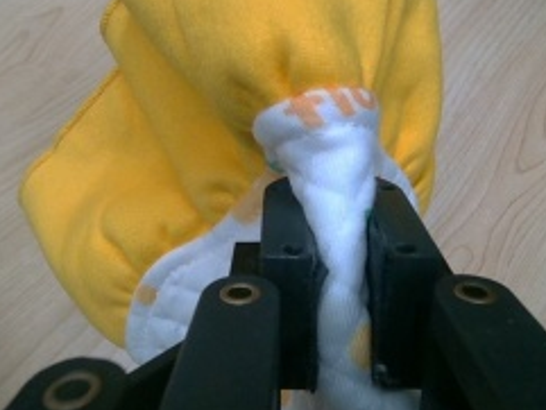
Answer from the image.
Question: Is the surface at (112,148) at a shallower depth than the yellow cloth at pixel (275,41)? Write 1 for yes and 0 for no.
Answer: 0

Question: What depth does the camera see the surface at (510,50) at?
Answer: 28.3 cm

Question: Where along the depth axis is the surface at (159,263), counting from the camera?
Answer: 14.3 cm

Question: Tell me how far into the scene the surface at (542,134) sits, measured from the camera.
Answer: 26.5 cm

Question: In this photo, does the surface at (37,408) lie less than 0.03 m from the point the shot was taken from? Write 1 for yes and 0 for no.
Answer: 0

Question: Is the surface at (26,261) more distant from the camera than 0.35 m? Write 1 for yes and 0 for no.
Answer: 0

